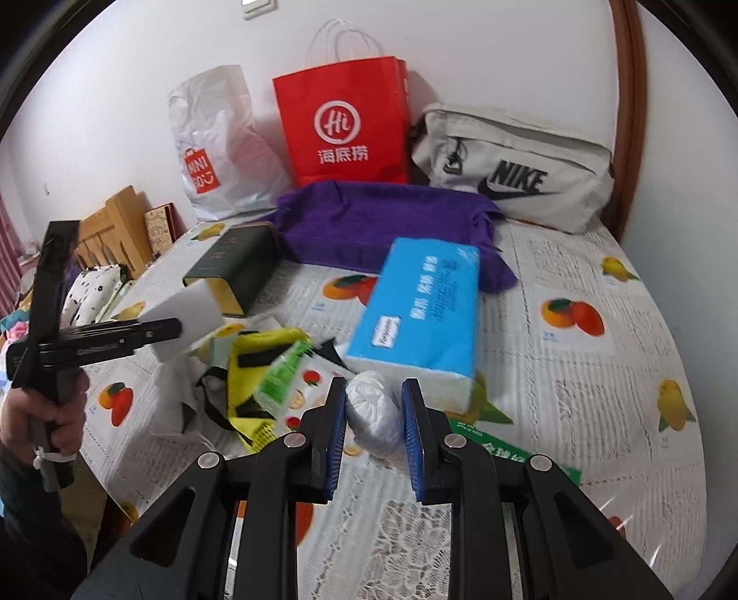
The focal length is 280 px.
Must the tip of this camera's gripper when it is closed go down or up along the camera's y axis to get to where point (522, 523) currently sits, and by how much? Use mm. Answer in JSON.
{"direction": "down", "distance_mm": 17}

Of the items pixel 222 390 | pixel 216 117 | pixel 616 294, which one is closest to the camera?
pixel 222 390

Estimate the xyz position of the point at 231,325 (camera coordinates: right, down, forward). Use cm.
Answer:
(-16.9, 1.4, 30.4)

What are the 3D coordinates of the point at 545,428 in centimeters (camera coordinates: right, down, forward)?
(13.5, 9.0, 18.3)

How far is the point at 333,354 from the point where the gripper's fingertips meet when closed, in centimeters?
7.8

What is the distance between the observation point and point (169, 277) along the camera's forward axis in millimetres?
407

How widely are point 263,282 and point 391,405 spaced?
28.9cm

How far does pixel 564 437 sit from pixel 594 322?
0.493ft

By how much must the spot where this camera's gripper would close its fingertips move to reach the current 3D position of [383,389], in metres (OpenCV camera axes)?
(0.002, -0.007, -0.021)

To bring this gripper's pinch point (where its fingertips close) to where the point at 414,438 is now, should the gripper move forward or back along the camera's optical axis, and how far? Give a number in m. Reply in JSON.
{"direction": "back", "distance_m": 0.050}

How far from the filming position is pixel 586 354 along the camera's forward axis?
0.736 feet

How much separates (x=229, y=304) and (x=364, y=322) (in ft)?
0.609

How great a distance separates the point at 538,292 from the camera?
29.1 cm

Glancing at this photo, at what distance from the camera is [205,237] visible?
49.4cm

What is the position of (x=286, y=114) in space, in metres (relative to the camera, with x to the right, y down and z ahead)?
(-0.168, -0.377, 0.421)

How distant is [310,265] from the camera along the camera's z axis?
370 mm

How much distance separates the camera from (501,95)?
0.409m

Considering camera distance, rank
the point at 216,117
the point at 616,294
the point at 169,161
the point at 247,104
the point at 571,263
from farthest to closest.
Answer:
the point at 169,161
the point at 247,104
the point at 216,117
the point at 571,263
the point at 616,294

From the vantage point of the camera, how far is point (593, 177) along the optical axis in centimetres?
32.4

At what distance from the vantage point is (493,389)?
21.7cm

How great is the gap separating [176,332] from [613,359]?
425mm

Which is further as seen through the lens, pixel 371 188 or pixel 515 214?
pixel 371 188

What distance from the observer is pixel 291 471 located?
6.6 centimetres

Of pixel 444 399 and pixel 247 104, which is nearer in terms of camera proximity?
pixel 444 399

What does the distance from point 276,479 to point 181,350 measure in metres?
0.229

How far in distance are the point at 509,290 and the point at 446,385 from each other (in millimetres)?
176

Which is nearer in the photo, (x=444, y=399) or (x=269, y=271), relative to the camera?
(x=444, y=399)
